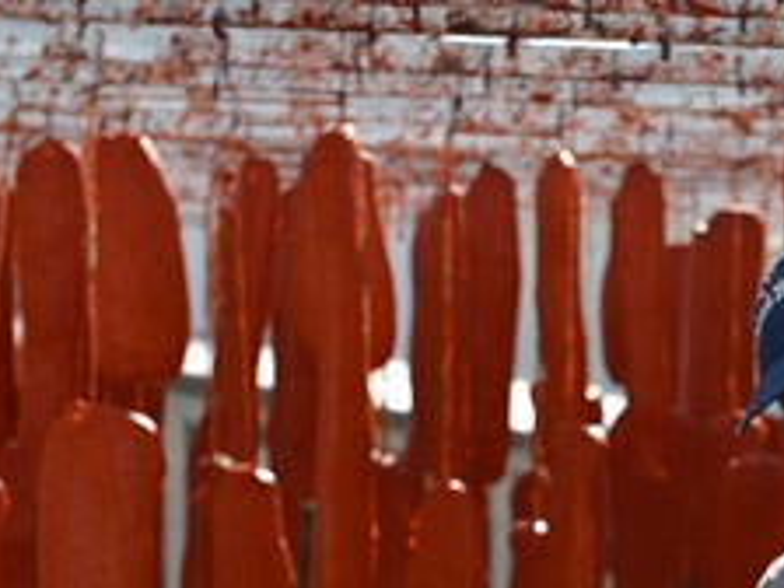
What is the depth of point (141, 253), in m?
3.129
